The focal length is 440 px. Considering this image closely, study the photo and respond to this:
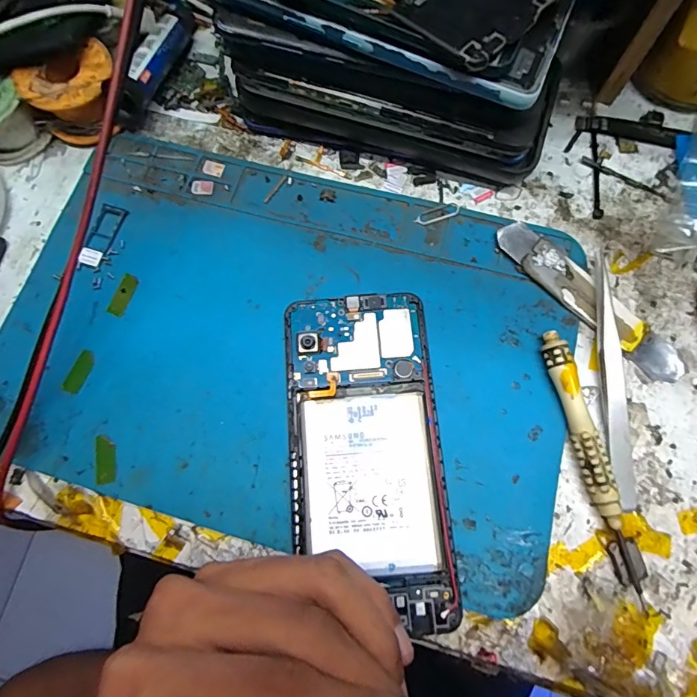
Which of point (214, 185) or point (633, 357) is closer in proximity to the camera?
point (633, 357)

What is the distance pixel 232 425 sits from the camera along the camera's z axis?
22.2 centimetres

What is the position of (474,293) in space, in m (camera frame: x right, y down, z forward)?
(0.068, -0.030, 0.237)

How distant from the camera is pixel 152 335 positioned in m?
0.237

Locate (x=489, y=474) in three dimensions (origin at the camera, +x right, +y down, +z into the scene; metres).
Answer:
(0.068, 0.061, 0.211)

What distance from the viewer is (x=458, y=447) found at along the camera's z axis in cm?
21.5

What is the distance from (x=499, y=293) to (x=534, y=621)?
0.157 metres

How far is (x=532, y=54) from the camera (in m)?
0.191

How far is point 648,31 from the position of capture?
0.740 feet

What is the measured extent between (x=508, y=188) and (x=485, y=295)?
71 mm

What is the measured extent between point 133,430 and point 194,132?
0.183m

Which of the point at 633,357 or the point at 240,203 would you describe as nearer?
the point at 633,357

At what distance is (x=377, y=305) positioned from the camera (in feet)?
0.756

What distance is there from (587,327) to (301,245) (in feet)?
0.528

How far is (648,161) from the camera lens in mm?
259

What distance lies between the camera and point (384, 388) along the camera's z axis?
219mm

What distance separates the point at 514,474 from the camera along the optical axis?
0.211 m

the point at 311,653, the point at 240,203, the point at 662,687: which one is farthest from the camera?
the point at 240,203

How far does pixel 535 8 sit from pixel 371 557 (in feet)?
0.808

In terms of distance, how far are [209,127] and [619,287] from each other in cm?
25.9

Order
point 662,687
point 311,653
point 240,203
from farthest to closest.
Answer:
point 240,203 → point 662,687 → point 311,653

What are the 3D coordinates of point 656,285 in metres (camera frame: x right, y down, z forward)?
(0.168, -0.034, 0.238)

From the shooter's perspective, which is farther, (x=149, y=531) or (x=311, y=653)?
(x=149, y=531)
